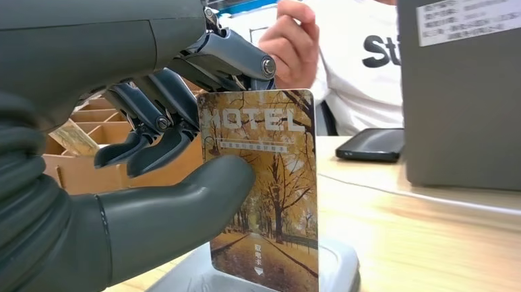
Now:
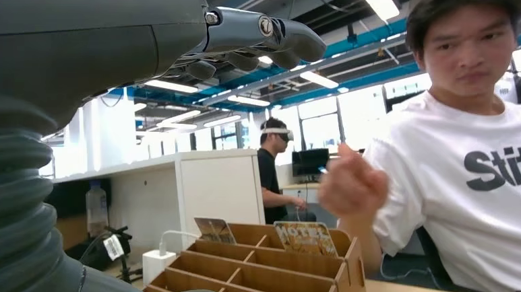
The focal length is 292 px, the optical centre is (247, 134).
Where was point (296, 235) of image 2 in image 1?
moved
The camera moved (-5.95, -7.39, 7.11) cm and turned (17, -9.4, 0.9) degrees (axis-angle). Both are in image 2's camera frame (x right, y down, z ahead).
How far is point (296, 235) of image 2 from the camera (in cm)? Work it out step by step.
Match in image 1: it moved, so can't triangulate
Depth by eye ≈ 26.6 cm
